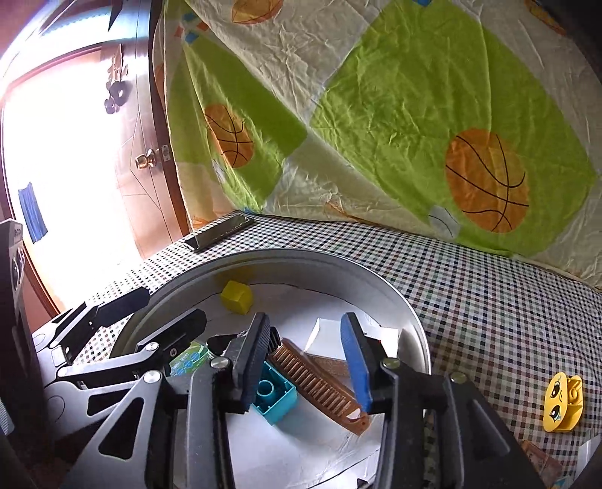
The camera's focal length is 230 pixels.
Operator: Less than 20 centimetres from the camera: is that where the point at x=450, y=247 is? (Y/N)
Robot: N
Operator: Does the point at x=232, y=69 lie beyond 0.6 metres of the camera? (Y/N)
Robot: N
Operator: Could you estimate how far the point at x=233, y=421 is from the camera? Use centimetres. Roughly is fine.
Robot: Somewhere near 15 centimetres.
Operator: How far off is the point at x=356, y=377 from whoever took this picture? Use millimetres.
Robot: I'd estimate 82 millimetres.
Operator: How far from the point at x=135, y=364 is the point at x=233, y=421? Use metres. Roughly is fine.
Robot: I'd say 0.11 metres.
